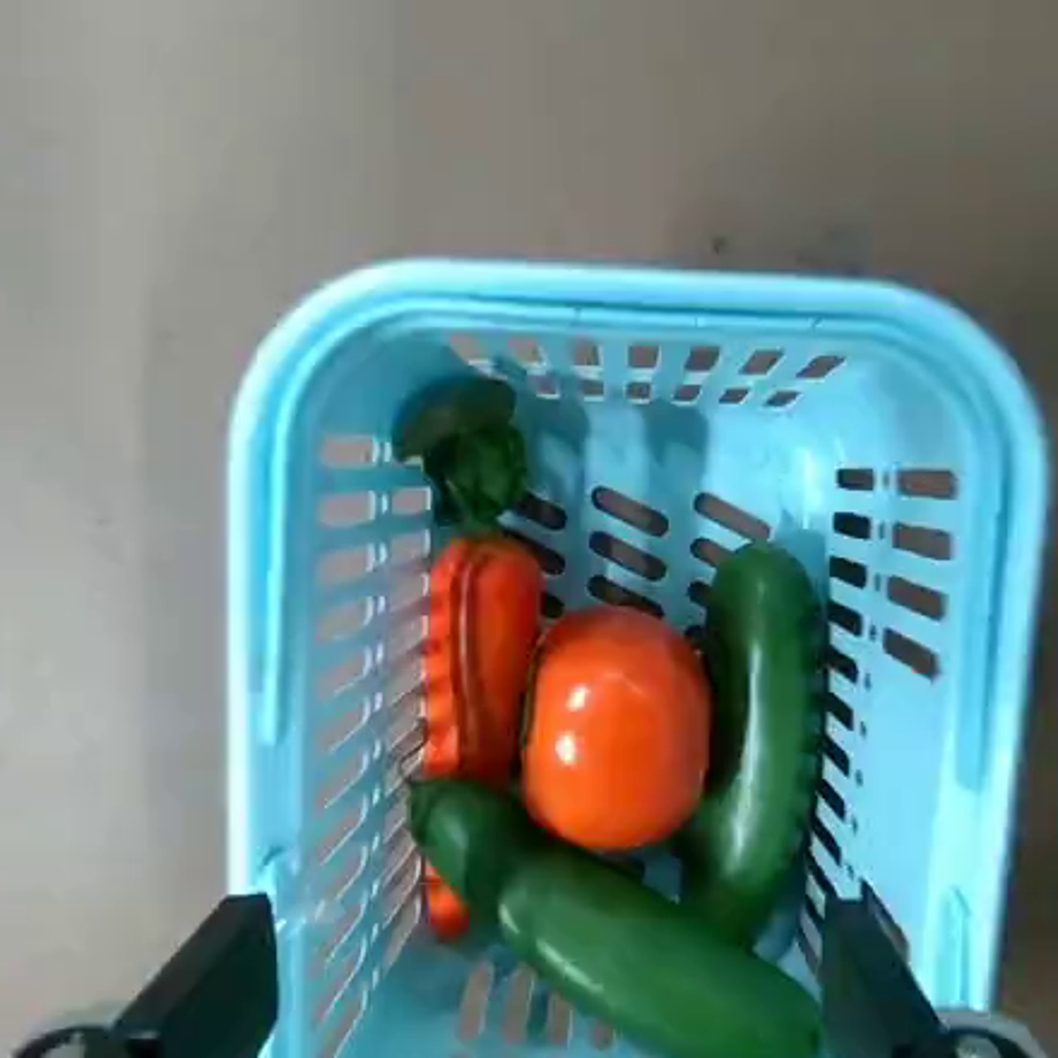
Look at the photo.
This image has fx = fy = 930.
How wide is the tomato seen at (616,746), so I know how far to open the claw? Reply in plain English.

About 6.3 centimetres, judging by the image.

